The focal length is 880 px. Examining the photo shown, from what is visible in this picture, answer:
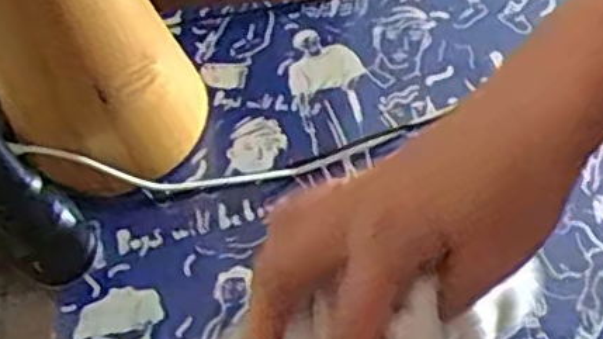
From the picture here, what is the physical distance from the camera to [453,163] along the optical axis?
293mm

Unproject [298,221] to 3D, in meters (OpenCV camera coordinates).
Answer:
(-0.001, 0.019, 0.325)

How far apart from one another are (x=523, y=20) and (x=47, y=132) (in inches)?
12.27

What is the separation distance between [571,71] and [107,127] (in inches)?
11.54

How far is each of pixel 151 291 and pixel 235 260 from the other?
1.93 inches

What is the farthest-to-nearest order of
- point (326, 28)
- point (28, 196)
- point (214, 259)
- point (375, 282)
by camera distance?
point (326, 28) > point (214, 259) > point (28, 196) > point (375, 282)

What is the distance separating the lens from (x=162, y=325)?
49.7 cm

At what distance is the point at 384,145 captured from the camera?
0.54 metres

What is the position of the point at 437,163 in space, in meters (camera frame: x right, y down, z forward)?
(0.046, -0.002, 0.295)

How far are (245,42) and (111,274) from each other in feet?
0.59

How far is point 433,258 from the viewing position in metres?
0.30

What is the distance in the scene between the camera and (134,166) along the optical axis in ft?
1.75

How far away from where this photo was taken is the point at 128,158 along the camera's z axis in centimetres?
52.9

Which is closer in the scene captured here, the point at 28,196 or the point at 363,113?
the point at 28,196

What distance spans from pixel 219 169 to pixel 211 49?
0.317 ft

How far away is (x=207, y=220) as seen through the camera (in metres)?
0.53

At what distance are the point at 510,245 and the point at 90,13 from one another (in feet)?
0.87

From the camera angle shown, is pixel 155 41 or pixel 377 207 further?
pixel 155 41

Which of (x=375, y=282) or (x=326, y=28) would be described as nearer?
(x=375, y=282)

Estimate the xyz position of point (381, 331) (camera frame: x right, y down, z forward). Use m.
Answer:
(0.028, 0.056, 0.306)

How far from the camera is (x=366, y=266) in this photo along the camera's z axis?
304 mm

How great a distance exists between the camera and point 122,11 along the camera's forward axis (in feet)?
1.58

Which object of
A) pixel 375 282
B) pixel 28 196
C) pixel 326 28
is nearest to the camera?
pixel 375 282
